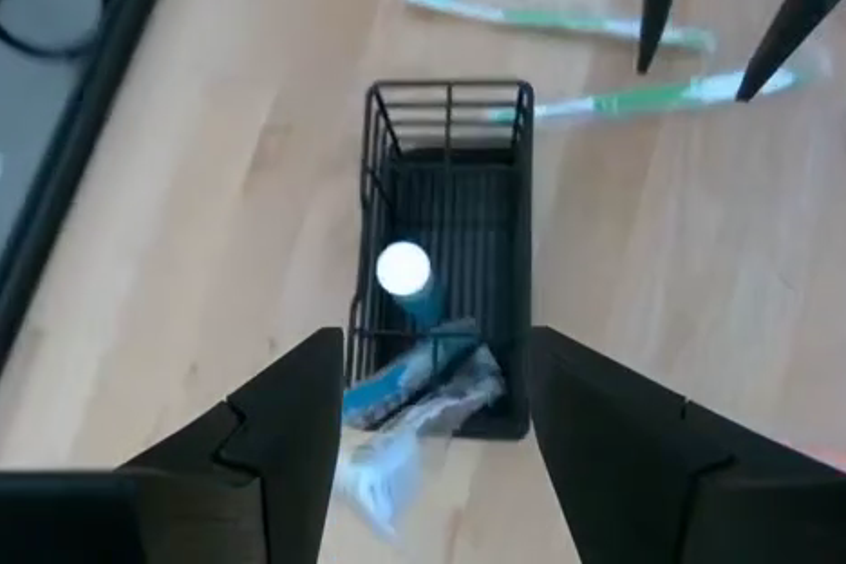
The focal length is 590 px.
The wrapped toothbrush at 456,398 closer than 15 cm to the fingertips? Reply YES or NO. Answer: NO.
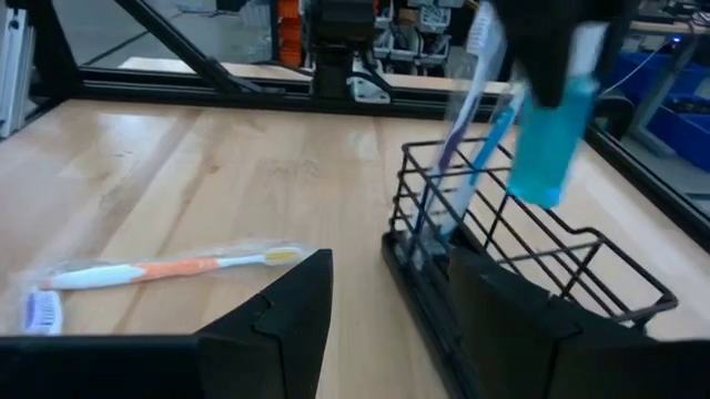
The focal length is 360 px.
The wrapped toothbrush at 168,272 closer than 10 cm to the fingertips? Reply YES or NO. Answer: NO.
